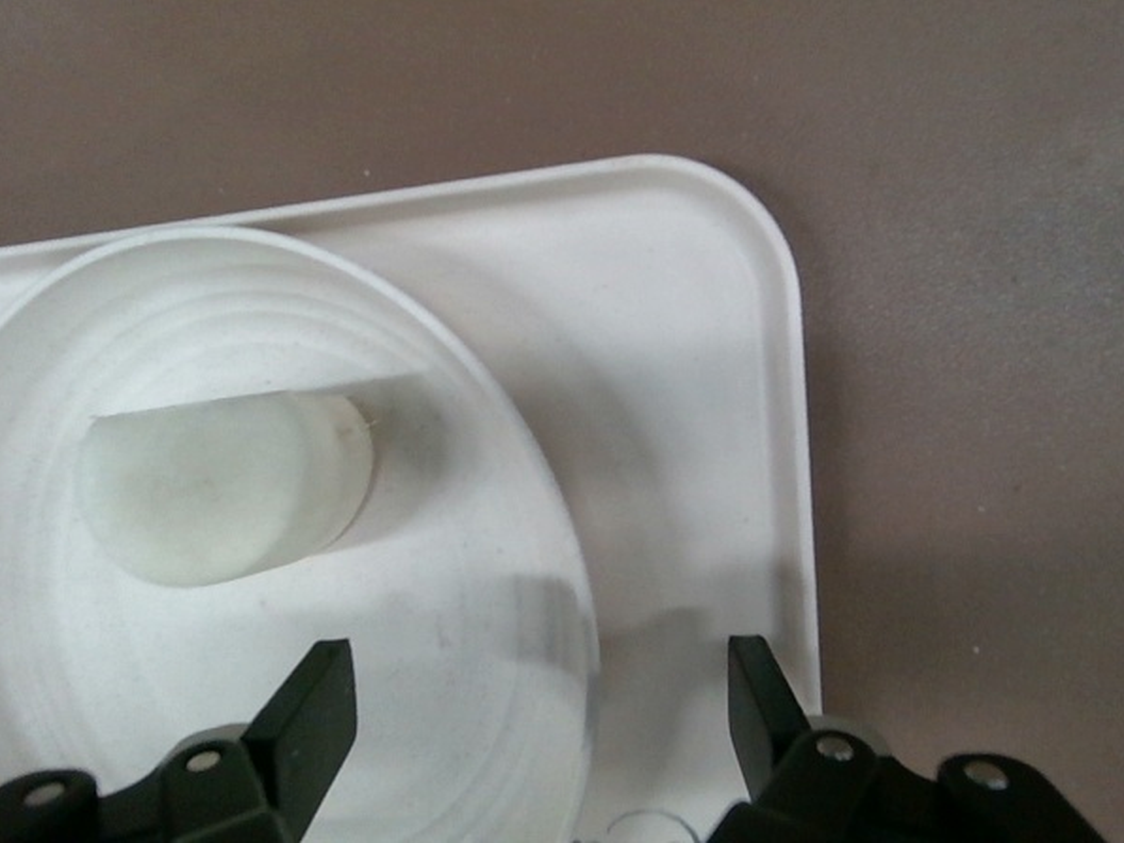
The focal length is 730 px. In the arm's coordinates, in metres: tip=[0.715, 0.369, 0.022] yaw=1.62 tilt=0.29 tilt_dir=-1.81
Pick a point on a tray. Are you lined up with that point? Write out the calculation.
Tray: at (691, 344)
Where the gripper would land: (566, 630)
Error right in the image ~ 0.032 m
Error up in the image ~ 0.071 m
Image right, in the arm's axes = (cos(yaw), sin(yaw)) = (cos(1.62), sin(1.62)) = (-0.049, 0.999)
Image up, in the arm's axes = (-sin(yaw), cos(yaw)) = (-0.999, -0.049)
Move = error right * image right + error up * image up = 0.032 * (-0.049, 0.999) + 0.071 * (-0.999, -0.049) = (-0.072, 0.028) m
New position = tip + move = (0.715, 0.369) + (-0.072, 0.028) = (0.643, 0.397) m
Distance to move = sqrt((-0.072)**2 + 0.028**2) = 0.077 m
Lined up (within 0.02 m)? 0.077 >= 0.02, so no
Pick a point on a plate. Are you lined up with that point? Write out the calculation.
Plate: at (442, 568)
Where the gripper would land: (566, 630)
Error right in the image ~ -0.033 m
Error up in the image ~ 0.014 m
Image right, in the arm's axes = (cos(yaw), sin(yaw)) = (cos(1.62), sin(1.62)) = (-0.049, 0.999)
Image up, in the arm's axes = (-sin(yaw), cos(yaw)) = (-0.999, -0.049)
Move = error right * image right + error up * image up = -0.033 * (-0.049, 0.999) + 0.014 * (-0.999, -0.049) = (-0.012, -0.034) m
New position = tip + move = (0.715, 0.369) + (-0.012, -0.034) = (0.703, 0.335) m
Distance to move = sqrt((-0.012)**2 + (-0.034)**2) = 0.036 m
Lined up (within 0.02 m)? 0.036 >= 0.02, so no
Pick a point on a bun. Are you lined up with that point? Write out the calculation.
Bun: at (227, 487)
Where the gripper would land: (566, 630)
Error right in the image ~ -0.060 m
Error up in the image ~ 0.042 m
Image right, in the arm's axes = (cos(yaw), sin(yaw)) = (cos(1.62), sin(1.62)) = (-0.049, 0.999)
Image up, in the arm's axes = (-sin(yaw), cos(yaw)) = (-0.999, -0.049)
Move = error right * image right + error up * image up = -0.060 * (-0.049, 0.999) + 0.042 * (-0.999, -0.049) = (-0.039, -0.062) m
New position = tip + move = (0.715, 0.369) + (-0.039, -0.062) = (0.676, 0.307) m
Distance to move = sqrt((-0.039)**2 + (-0.062)**2) = 0.073 m
Lined up (within 0.02 m)? 0.073 >= 0.02, so no
